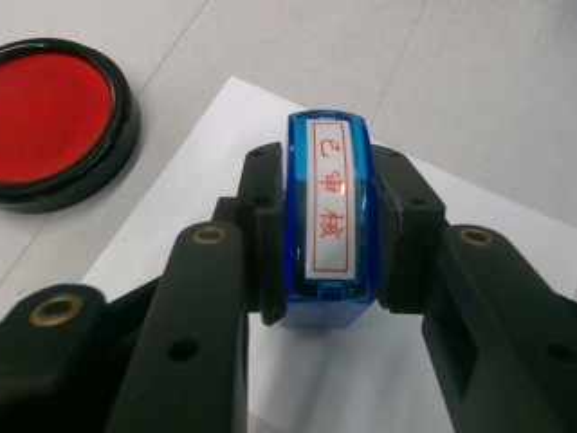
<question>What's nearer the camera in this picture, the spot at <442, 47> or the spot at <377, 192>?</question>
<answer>The spot at <377, 192>.</answer>
